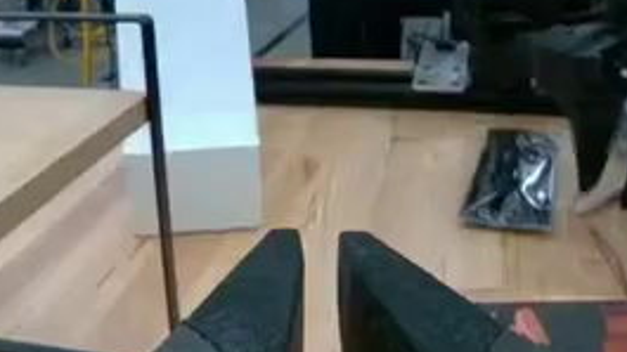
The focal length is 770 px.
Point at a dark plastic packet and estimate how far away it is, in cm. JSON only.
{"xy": [509, 204], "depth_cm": 52.9}
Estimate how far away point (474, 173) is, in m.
0.578
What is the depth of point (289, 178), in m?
0.620
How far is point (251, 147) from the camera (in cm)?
51.8
